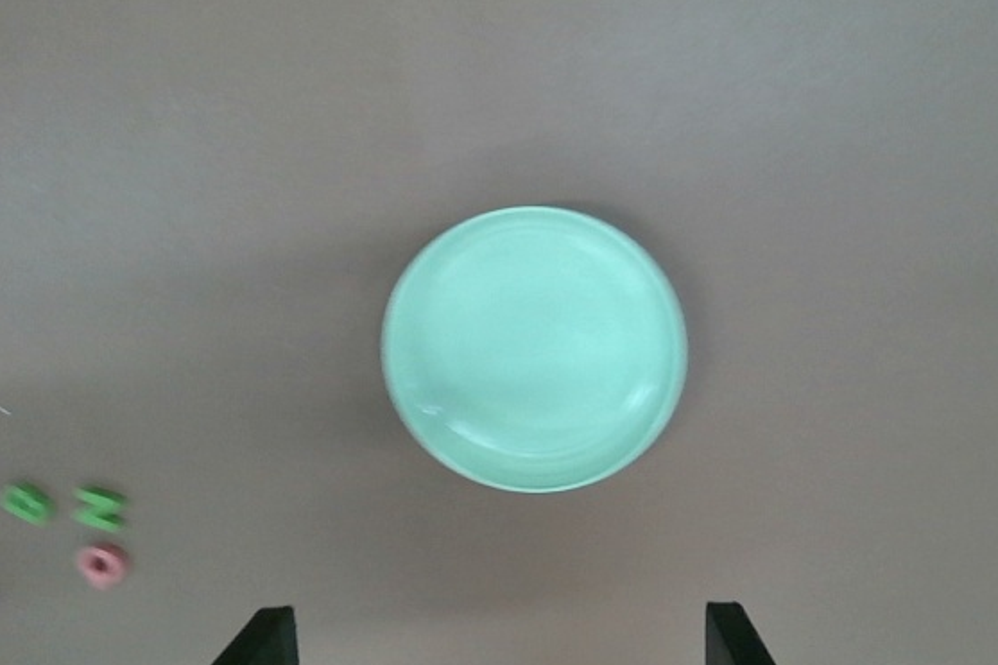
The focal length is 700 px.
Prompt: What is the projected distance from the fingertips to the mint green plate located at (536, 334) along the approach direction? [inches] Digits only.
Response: 12.7

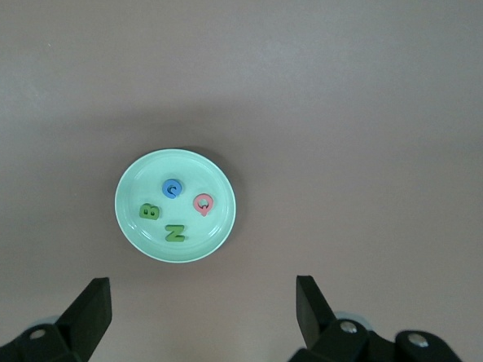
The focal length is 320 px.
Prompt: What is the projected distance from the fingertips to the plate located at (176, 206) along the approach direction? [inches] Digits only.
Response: 14.7

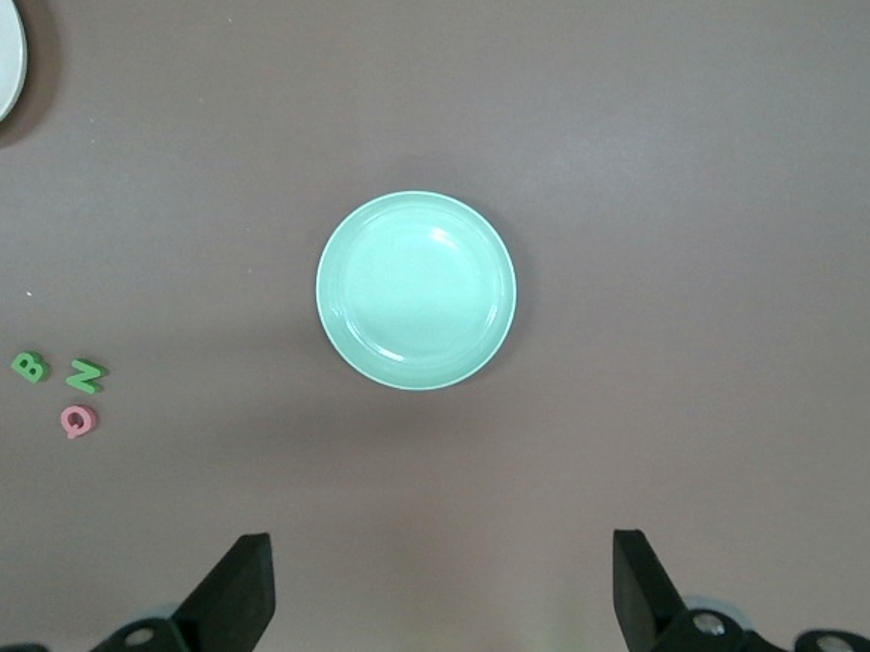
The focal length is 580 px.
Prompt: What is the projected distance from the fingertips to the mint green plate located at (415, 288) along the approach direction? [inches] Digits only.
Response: 17.3

